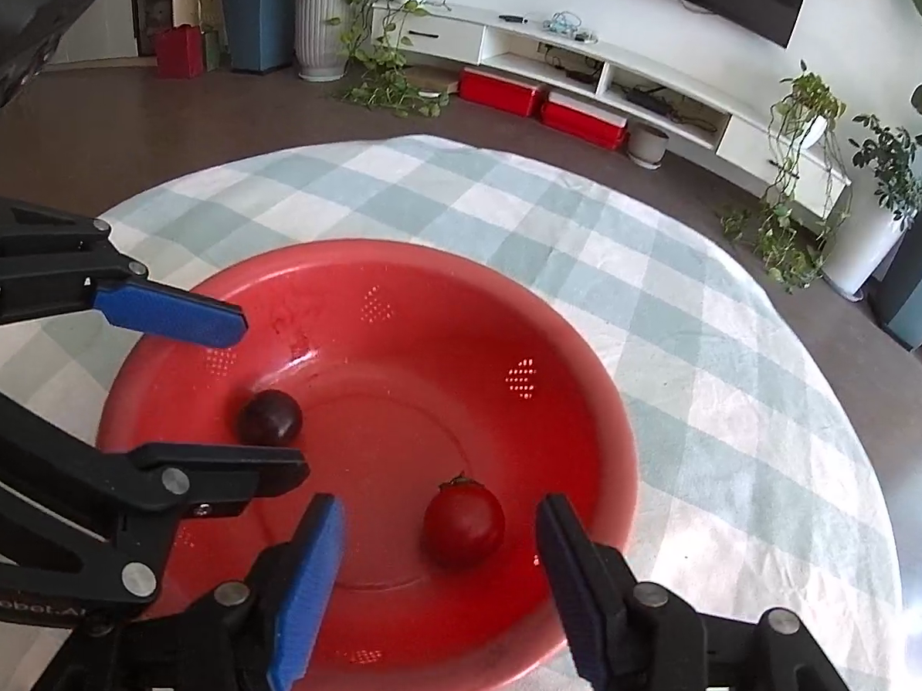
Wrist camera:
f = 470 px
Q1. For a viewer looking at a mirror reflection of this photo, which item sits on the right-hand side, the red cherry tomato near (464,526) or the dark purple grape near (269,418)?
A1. The dark purple grape

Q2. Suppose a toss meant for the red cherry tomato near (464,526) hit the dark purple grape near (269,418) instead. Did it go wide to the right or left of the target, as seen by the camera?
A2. Left

